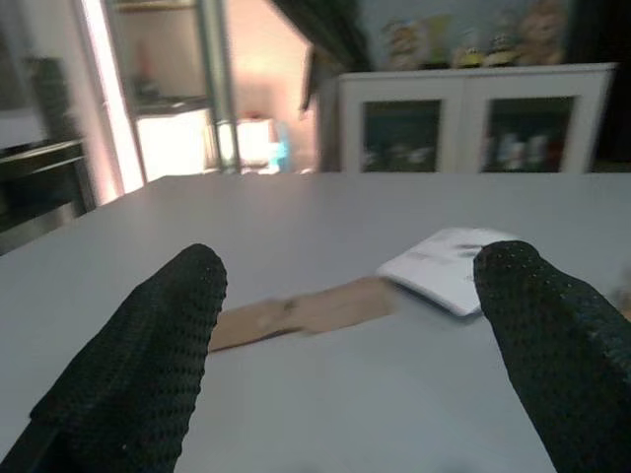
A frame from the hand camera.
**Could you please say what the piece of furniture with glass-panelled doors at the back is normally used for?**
Storing and displaying household items.

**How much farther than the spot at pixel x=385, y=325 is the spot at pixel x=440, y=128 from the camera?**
79.9 cm

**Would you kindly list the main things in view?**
Two dark gripper fingers, a table, a brown strip, a white flat item, a white cabinet, a curtain and stuffed toys.

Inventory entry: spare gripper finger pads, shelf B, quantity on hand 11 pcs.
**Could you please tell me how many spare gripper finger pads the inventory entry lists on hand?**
The entry lists 11 pcs on hand.

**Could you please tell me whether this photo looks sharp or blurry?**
The photo looks rather blurry, especially in the background.

